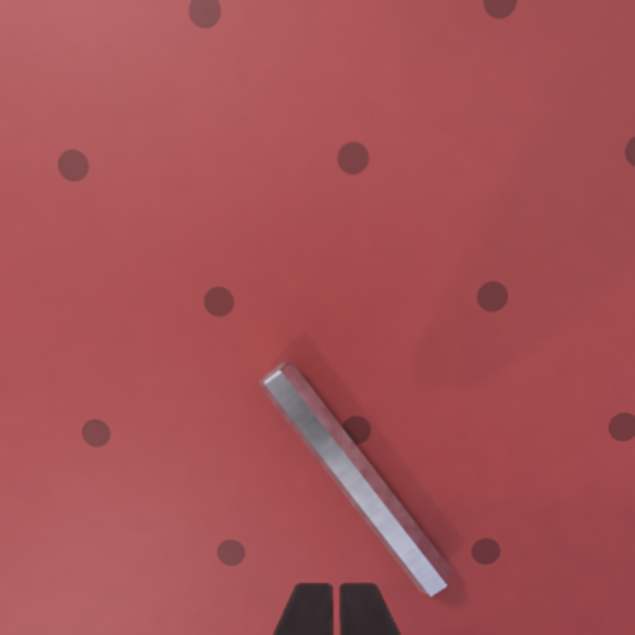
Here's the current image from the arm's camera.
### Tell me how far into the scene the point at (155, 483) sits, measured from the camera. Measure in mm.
About 124 millimeters from the camera.

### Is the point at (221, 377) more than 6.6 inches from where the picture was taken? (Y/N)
N

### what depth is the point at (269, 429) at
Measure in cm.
12.1 centimeters from the camera.

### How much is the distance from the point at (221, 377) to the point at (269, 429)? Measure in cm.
About 1.6 centimeters, straight-line.

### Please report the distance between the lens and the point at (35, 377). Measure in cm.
I'd say 12.1 centimeters.

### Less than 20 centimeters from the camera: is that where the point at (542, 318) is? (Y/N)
Y

